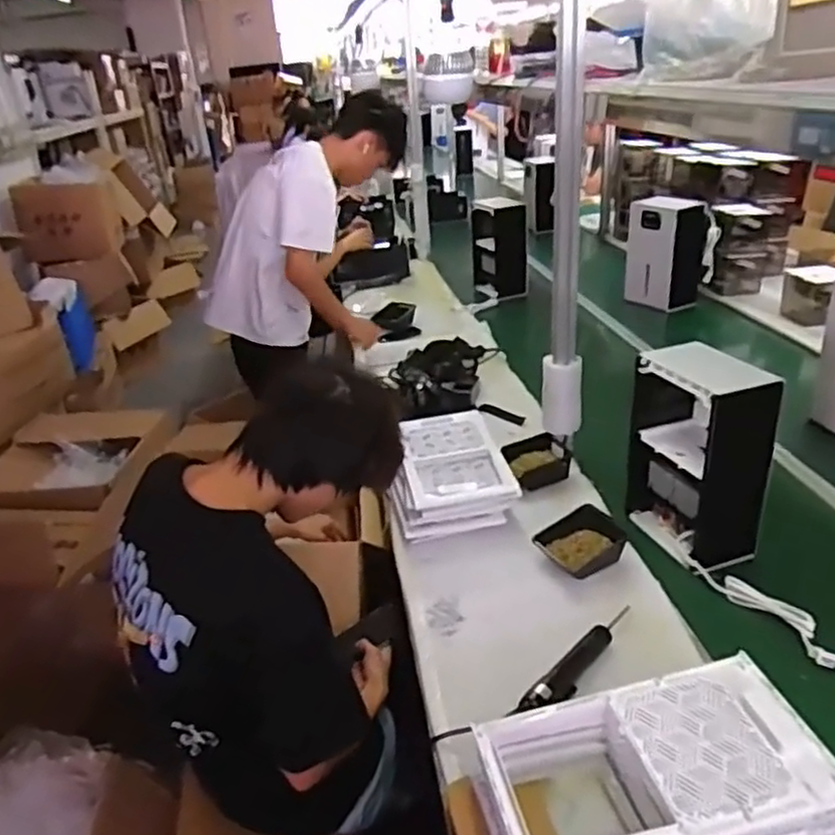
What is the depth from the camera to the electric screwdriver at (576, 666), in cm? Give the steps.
Opposite edges: (518, 713), (629, 605)
True size across the view ≈ 23.6 cm
Size in pixels = √((629 − 518)² + (713 − 605)²) = 155 px
Focal length ≈ 720 px
Depth = focal length × true size / size in pixels = 720 × 23.6 / 155 = 109.6 cm
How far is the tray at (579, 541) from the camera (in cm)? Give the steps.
Opposite edges: (552, 561), (615, 521)
True size across the view ≈ 13.7 cm
Size in pixels = √((615 − 552)² + (561 − 521)²) = 75 px
Depth = focal length × true size / size in pixels = 720 × 13.7 / 75 = 131.5 cm
